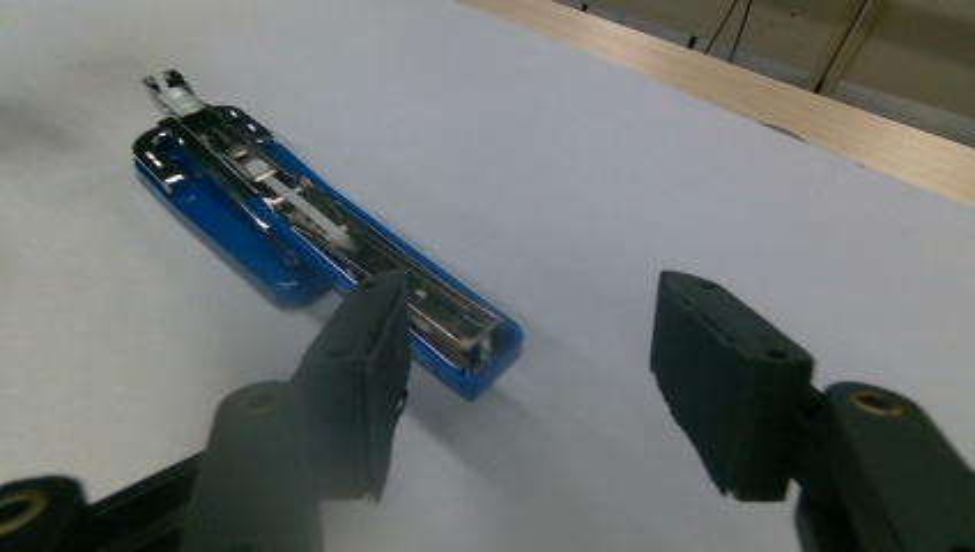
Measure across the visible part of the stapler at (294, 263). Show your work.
True size: about 4.9 cm
Edge pixels: (267, 299), (346, 197)
Size in the image = sqrt((346 - 267)^2 + (299 - 197)^2) = 129 px
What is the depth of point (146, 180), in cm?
22.8
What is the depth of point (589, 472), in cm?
15.2
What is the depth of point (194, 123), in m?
0.216
